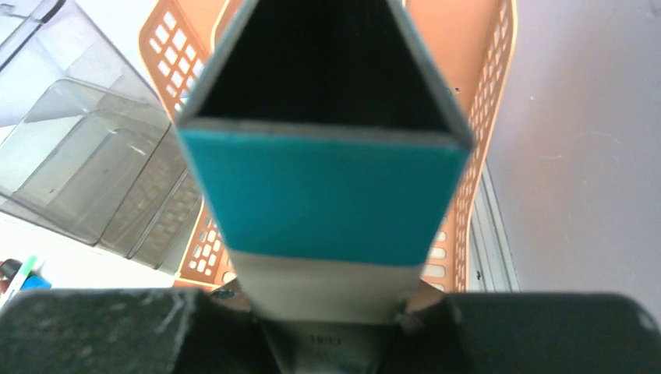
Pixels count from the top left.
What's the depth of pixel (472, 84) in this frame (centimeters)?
37.4 centimetres
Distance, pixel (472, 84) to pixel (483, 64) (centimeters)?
4.2 centimetres
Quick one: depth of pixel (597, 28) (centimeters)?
26.1 centimetres
